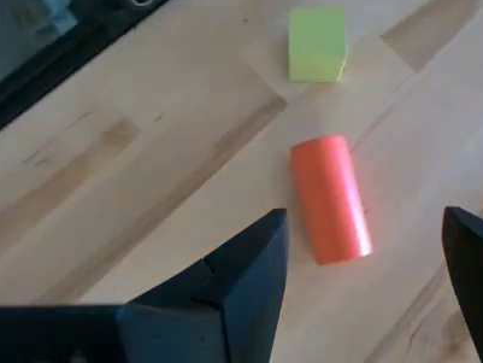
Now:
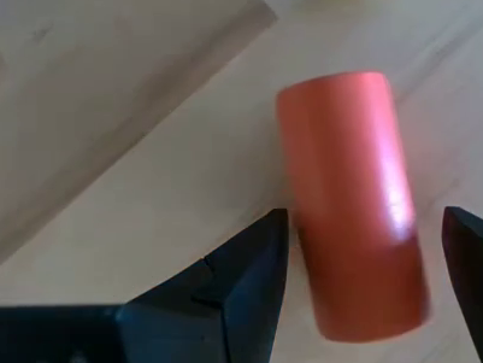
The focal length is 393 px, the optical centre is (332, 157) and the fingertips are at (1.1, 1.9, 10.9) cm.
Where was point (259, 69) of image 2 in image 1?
[278, 134]
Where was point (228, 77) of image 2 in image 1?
[261, 139]
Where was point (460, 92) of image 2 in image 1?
[386, 143]
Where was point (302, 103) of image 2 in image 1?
[303, 153]
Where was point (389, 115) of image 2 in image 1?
[348, 158]
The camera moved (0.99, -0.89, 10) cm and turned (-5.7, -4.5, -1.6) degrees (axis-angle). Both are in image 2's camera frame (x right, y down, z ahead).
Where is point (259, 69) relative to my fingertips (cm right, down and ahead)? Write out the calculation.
Match in image 1: (278, 134)
Lens distortion: small
Corrected for the turn = (278, 134) rotated by (5.7, 4.5, 1.6) degrees = (310, 94)
Disparity in x = 310 - 259 = 51 px
Pixels from centre = 310 - 332 = -22 px
Depth = (focal length * move right - pixels from centre * move ahead) / disparity = (393 * 0.99 - (-22) * 10) / 51 = (389.07 - (-220)) / 51 = 609.07 / 51 = 11.9 cm
Right of the camera = (x - centre x) * depth / focal length = (259 - 332) * 11.9 / 393 = -2.2 cm
Down from the camera = (y - centre y) * depth / focal length = (69 - 157) * 11.9 / 393 = -2.7 cm
From the fingertips = (right, down, depth) - fingertips = (-2.2, -2.7, 11.9) - (1.1, 1.9, 10.9) = (-3.3, -4.6, 1.0) cm
If I closed now, would that point be between the fingertips? no
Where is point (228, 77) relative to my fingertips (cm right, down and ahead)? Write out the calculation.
Match in image 1: (261, 139)
Lens distortion: small
Corrected for the turn = (261, 139) rotated by (5.7, 4.5, 1.6) degrees = (293, 98)
Disparity in x = 293 - 228 = 65 px
Pixels from centre = 293 - 332 = -39 px
Depth = (focal length * move right - pixels from centre * move ahead) / disparity = (393 * 0.99 - (-39) * 10) / 65 = (389.07 - (-390)) / 65 = 779.07 / 65 = 12.0 cm
Right of the camera = (x - centre x) * depth / focal length = (228 - 332) * 12.0 / 393 = -3.2 cm
Down from the camera = (y - centre y) * depth / focal length = (77 - 157) * 12.0 / 393 = -2.4 cm
From the fingertips = (right, down, depth) - fingertips = (-3.2, -2.4, 12.0) - (1.1, 1.9, 10.9) = (-4.3, -4.3, 1.1) cm
If I closed now, would that point be between the fingertips? no
